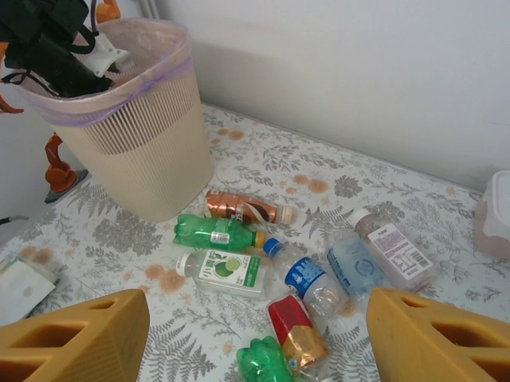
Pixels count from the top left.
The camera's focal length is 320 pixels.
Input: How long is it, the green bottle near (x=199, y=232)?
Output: 6.3 inches
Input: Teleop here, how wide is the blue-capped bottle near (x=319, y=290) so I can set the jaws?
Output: 2.0 inches
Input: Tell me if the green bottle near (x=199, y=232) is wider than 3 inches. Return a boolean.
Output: false
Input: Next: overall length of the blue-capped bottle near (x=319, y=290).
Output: 6.1 inches
